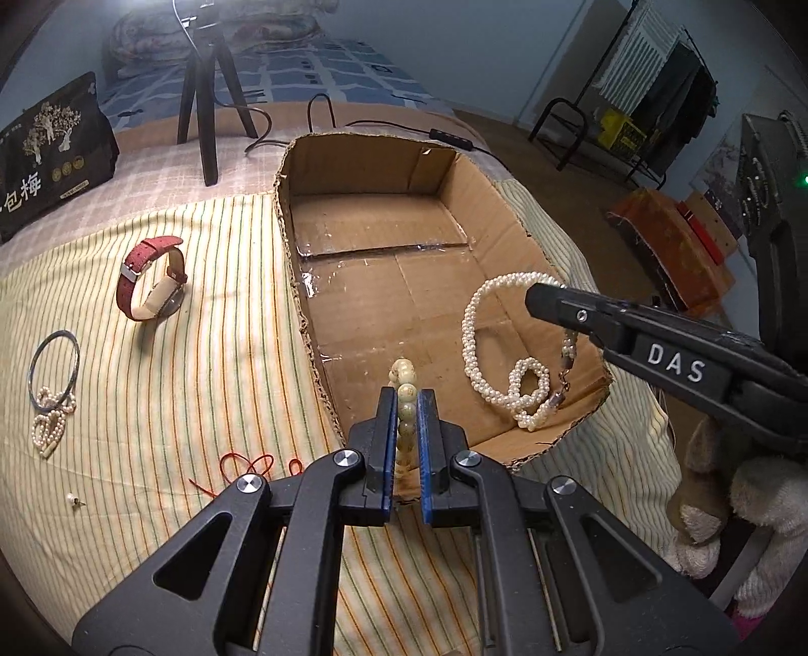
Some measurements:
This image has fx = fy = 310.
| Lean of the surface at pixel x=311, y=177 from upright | 8 degrees |
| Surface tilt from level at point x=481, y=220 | 83 degrees |
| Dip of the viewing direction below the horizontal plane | 56 degrees |
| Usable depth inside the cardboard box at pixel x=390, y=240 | 5.5 cm |
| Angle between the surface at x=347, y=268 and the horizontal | 3 degrees |
